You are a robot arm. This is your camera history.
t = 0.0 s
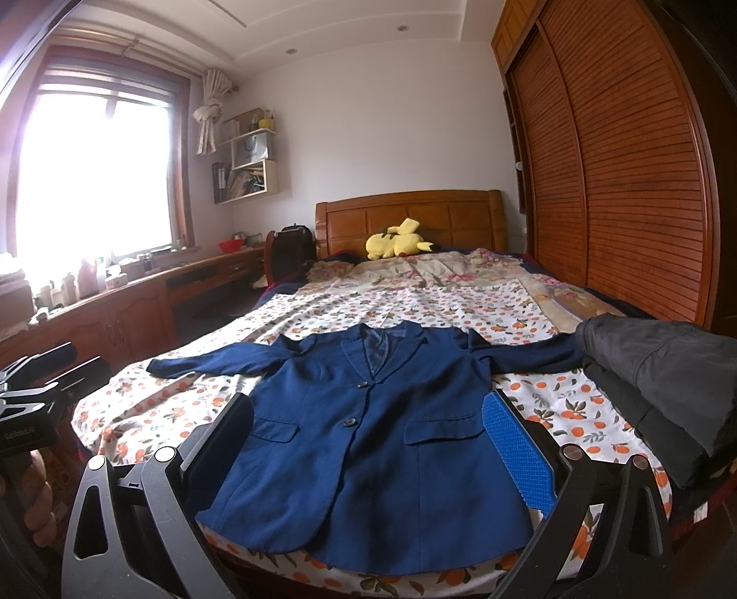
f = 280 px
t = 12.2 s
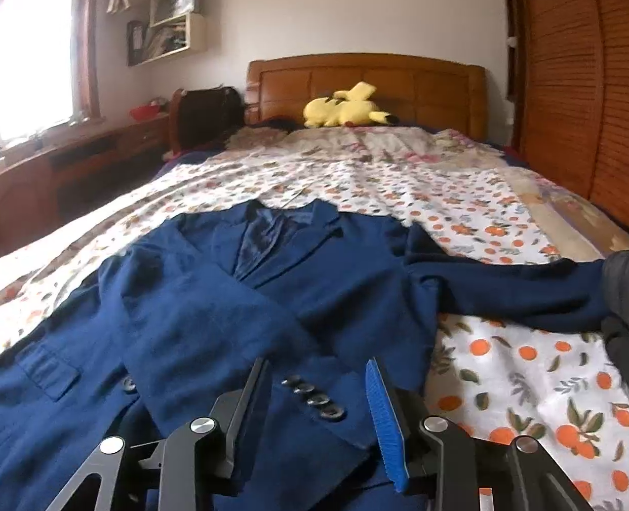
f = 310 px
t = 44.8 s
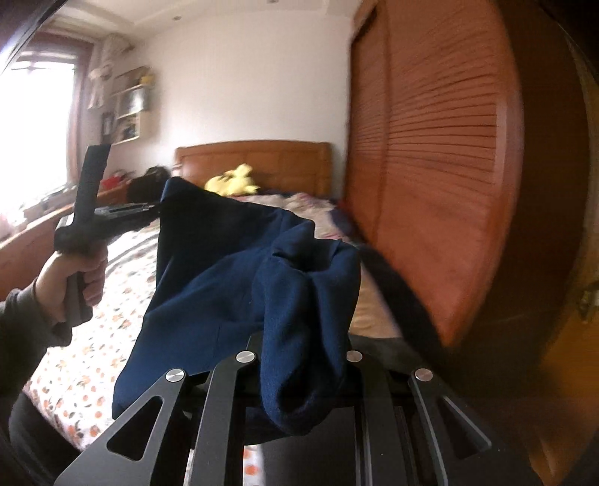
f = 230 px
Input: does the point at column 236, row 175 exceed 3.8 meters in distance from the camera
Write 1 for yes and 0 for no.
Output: 0
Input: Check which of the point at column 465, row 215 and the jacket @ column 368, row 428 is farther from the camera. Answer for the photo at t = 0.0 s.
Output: point at column 465, row 215
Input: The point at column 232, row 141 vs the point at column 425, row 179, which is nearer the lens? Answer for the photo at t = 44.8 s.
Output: point at column 425, row 179
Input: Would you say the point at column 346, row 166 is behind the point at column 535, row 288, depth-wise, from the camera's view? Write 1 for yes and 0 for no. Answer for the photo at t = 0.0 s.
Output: 1
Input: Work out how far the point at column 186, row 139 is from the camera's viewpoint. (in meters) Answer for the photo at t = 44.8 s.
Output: 1.87
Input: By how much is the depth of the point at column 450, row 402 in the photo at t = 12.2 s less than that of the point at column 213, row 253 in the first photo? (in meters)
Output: 1.91
